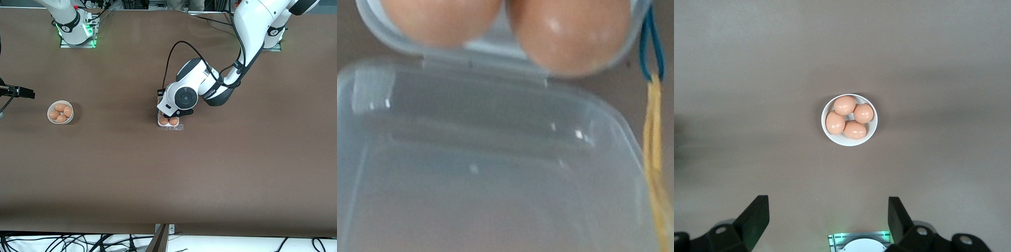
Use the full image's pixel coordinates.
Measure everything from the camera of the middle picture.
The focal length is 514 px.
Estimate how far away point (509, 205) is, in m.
0.234
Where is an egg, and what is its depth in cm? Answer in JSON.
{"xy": [570, 8], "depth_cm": 17.1}
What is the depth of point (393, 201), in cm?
22.0
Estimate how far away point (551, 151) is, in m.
0.239
